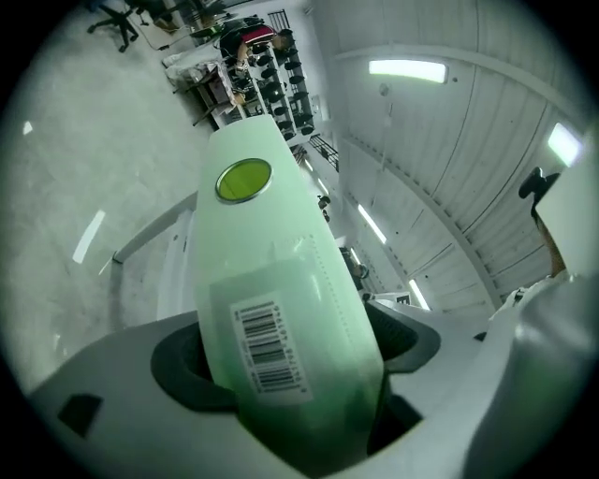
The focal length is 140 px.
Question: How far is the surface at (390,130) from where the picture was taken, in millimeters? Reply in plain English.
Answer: The depth of the surface at (390,130) is 1867 mm.

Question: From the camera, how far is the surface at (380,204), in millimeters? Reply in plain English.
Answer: The depth of the surface at (380,204) is 3248 mm.

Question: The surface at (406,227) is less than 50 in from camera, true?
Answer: no

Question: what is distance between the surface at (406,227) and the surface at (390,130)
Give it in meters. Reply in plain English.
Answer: As the crow flies, the surface at (406,227) to the surface at (390,130) is 1.926 m.

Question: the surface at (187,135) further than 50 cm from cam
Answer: yes

